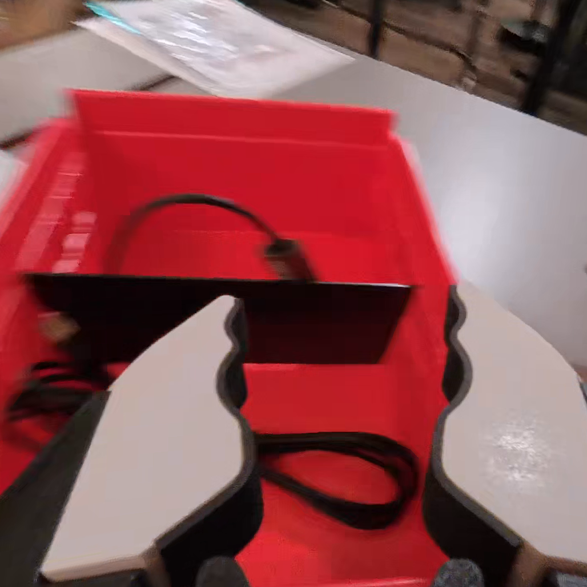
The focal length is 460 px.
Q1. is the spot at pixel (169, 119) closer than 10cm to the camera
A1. No.

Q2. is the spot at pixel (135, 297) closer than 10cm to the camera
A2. No.

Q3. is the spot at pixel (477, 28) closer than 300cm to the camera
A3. Yes.

